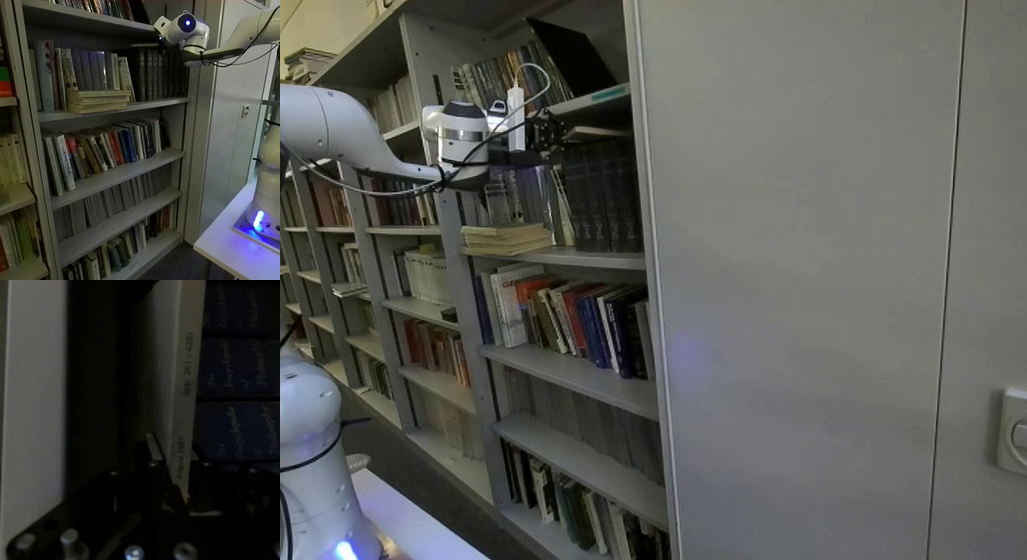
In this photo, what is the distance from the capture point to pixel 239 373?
218 mm

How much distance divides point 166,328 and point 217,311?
0.113 m

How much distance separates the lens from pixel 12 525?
107 mm

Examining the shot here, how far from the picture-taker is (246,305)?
0.234 m

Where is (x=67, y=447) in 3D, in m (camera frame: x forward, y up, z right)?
(0.117, -0.012, -0.031)

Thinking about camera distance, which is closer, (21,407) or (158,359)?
(21,407)

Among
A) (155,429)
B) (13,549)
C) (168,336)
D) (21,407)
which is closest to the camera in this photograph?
(13,549)

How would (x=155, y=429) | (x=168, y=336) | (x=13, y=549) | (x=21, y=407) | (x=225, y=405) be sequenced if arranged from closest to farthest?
(x=13, y=549), (x=21, y=407), (x=168, y=336), (x=155, y=429), (x=225, y=405)

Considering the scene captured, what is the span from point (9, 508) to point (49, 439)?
0.100ft

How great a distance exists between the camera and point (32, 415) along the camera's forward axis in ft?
0.363

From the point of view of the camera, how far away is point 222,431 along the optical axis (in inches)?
8.36

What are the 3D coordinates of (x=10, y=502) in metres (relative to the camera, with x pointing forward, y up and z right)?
(0.107, -0.032, -0.050)

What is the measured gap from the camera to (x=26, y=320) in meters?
0.111

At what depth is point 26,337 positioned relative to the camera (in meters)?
0.110

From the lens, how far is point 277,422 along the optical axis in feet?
0.736

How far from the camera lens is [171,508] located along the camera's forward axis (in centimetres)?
9.4

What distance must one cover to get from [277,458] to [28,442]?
0.601 feet

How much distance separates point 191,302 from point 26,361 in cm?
7.1

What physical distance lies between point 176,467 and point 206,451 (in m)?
0.076

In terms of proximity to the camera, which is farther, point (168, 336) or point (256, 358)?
point (256, 358)

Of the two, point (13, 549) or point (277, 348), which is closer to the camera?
point (13, 549)

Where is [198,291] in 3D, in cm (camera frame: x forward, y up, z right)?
(12.0, 5.3, 2.4)
